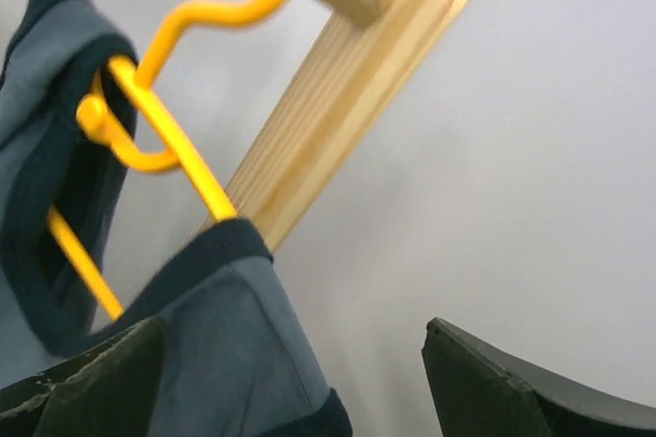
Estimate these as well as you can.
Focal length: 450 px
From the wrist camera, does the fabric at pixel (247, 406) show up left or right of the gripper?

Should be left.

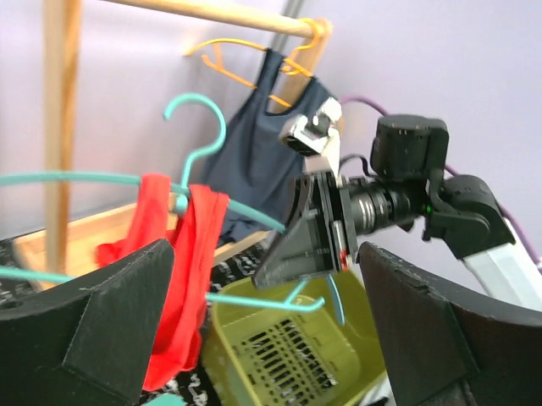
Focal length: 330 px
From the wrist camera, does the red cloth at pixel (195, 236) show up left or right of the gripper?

Should be left.

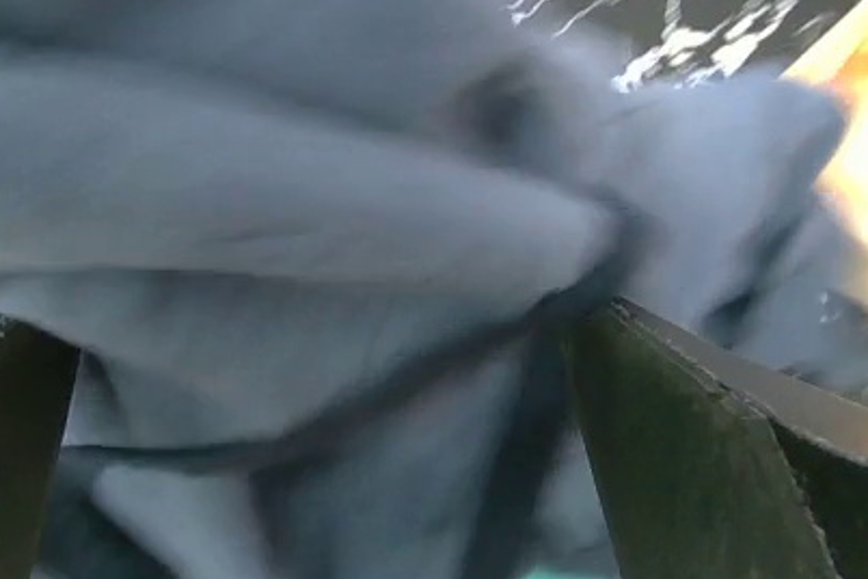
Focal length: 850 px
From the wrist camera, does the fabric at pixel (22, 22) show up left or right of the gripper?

Should be left.

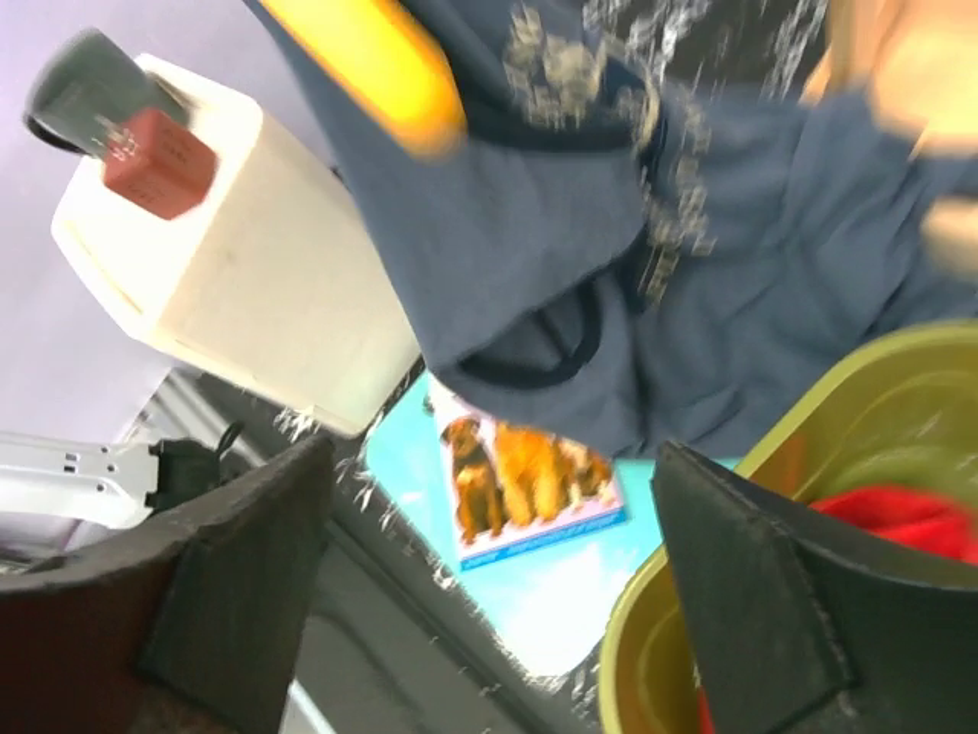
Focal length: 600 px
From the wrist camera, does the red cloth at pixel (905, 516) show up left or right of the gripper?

Should be right.

